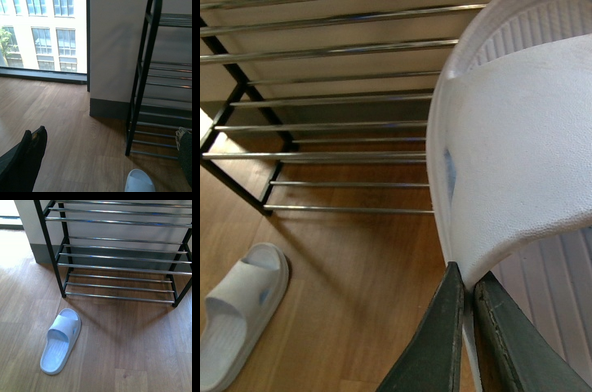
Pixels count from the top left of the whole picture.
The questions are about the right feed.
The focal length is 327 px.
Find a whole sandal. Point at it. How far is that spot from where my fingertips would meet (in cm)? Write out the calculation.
Where the fingertips would meet: pixel (467, 273), depth ≈ 10.0 cm
Whole sandal: pixel (233, 313), depth ≈ 56.7 cm
Ahead = object depth − fingertip depth = 56.7 − 10.0 = 46.7 cm
Right of the fingertips ≈ -37.4 cm
Down from the fingertips ≈ 17.9 cm
Straight-line distance = √(ahead² + right² + down²) = √(46.7² + (-37.4)² + 17.9²) = 62.5 cm
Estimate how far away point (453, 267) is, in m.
0.09
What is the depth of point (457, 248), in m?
0.09
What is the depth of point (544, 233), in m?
0.07
